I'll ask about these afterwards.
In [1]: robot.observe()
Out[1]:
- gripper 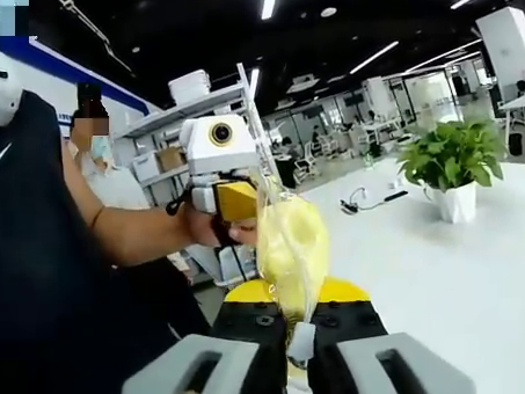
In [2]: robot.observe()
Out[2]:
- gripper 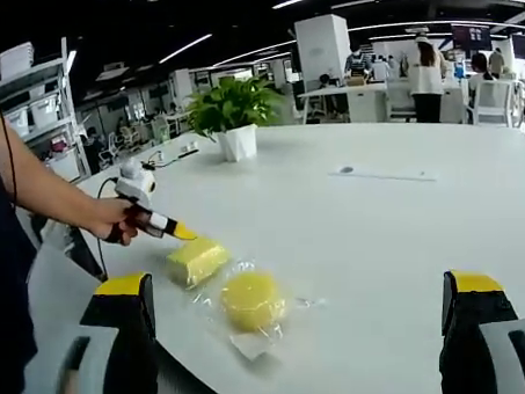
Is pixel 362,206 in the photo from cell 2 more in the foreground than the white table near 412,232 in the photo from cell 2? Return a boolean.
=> False
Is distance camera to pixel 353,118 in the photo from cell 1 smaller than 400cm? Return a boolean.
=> False
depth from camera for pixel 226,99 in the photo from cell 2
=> 81.6cm
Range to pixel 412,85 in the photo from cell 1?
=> 438.4cm
